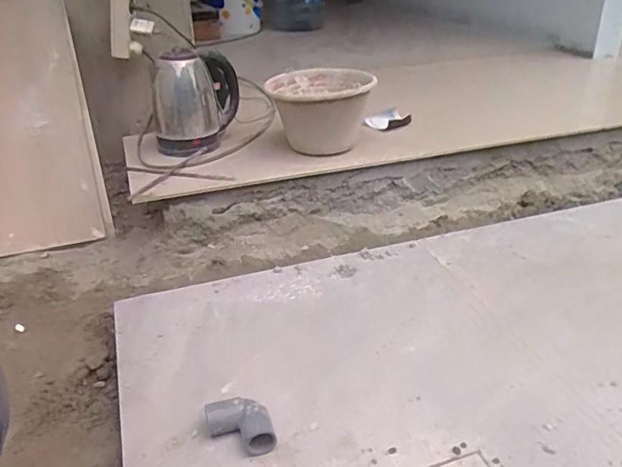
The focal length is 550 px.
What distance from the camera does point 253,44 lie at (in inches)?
97.10

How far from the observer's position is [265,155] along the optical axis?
129.4 centimetres

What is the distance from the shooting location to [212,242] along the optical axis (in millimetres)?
1160

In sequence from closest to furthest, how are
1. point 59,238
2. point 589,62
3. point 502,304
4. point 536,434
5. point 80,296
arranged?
point 536,434 < point 502,304 < point 80,296 < point 59,238 < point 589,62

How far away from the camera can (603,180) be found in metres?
1.43

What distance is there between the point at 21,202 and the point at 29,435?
57.0cm

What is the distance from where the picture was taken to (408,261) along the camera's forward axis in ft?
3.45

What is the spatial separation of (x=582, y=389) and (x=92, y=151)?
1.05 m

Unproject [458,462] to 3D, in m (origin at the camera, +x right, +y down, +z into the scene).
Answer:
(0.177, 0.275, 0.655)

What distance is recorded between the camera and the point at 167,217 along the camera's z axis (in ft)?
3.62

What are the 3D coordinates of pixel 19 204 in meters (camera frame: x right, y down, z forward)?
(-0.621, -0.062, 1.159)

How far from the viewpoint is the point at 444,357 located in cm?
81.8

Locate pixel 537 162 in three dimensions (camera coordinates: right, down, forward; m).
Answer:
(0.587, -0.183, 1.412)

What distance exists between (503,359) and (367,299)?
24.5 cm

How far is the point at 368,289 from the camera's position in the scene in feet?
3.21

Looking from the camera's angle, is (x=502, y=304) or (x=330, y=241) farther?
(x=330, y=241)

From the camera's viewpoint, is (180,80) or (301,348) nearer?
(301,348)

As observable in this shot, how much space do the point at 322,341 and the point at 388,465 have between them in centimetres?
23.5

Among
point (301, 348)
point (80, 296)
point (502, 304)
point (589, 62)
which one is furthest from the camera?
point (589, 62)

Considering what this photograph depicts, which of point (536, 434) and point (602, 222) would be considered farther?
point (602, 222)

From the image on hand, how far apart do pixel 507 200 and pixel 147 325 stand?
3.053 feet

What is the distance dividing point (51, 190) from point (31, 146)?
101 mm

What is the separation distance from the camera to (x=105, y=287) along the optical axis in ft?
3.58
